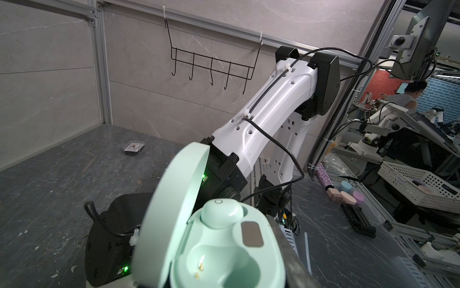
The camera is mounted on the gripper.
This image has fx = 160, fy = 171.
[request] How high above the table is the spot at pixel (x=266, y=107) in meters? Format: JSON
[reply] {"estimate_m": 0.352}
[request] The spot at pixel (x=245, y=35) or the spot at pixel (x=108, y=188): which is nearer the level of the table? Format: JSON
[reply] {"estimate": "spot at pixel (x=108, y=188)"}
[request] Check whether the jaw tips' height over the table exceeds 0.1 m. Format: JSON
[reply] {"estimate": true}
